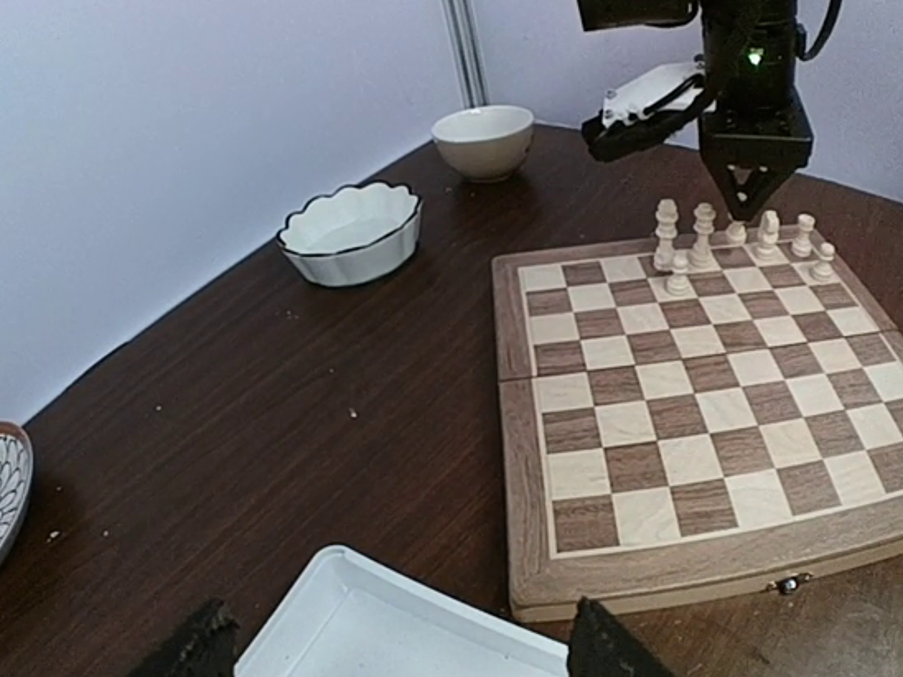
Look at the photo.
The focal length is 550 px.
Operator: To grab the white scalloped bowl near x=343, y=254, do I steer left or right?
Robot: left
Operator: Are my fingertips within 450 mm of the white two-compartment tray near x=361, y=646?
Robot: yep
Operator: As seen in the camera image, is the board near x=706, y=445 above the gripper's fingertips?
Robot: yep
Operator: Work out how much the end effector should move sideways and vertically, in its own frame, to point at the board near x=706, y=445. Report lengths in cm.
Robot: right: 16.1 cm, down: 6.9 cm
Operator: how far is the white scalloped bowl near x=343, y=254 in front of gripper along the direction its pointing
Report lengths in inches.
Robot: approx. 15.3 in
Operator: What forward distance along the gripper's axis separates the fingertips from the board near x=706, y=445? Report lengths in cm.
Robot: approx. 15.5 cm
